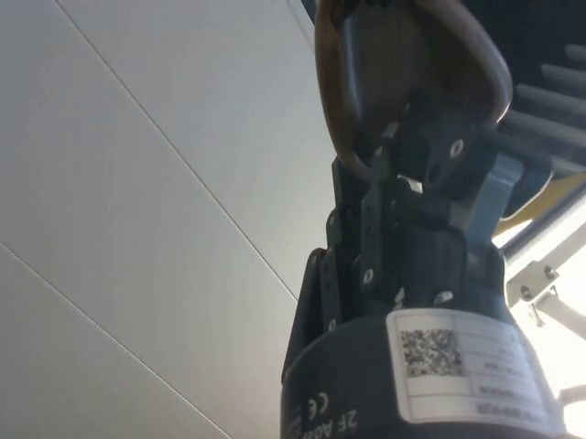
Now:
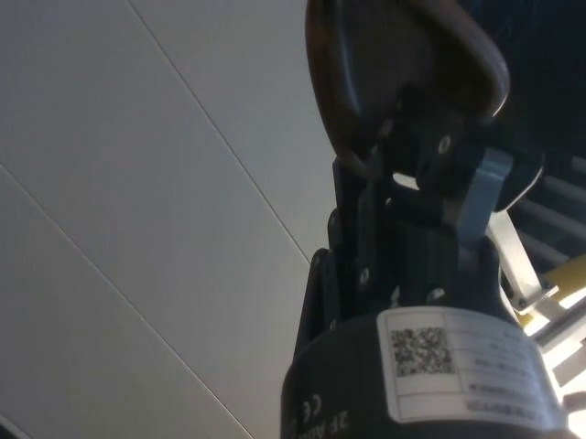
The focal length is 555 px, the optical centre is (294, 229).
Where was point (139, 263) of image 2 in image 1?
[61, 246]
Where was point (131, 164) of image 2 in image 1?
[41, 141]
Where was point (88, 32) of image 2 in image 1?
out of view
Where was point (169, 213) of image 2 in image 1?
[89, 191]
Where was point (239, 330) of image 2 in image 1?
[175, 305]
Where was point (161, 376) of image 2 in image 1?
[96, 359]
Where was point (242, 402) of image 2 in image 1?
[183, 376]
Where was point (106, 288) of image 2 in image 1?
[27, 275]
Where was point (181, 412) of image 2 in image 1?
[121, 392]
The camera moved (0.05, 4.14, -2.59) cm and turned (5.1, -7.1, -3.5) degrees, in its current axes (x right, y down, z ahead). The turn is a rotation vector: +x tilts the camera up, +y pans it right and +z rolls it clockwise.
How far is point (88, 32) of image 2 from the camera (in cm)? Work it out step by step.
Match in image 1: out of view, so can't triangulate
Estimated depth ≈ 108.3 cm
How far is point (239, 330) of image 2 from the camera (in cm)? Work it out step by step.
Match in image 1: (175, 305)
Lens distortion: small
With the camera's turn undone = (175, 305) rotated by (-5.1, 7.1, 3.5) degrees = (238, 349)
Shift in y = 349 - 330 = 19 px
Pixels from centre = 349 - 229 = 120 px
Depth = (focal length × move down - pixels from centre × move ahead) / shift = (555 × 4.14 - 120 × (-2.59)) / 19 = (2297.7 - (-310.8)) / 19 = 2608.5 / 19 = 137.3 cm
